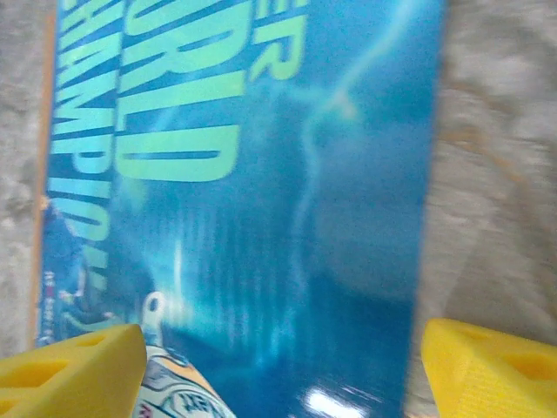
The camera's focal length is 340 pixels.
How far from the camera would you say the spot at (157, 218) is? about 179mm
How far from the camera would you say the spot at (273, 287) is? about 130mm
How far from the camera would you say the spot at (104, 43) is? about 229mm
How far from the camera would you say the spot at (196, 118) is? about 163mm
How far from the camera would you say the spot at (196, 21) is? about 167mm
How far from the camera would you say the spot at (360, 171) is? about 110mm
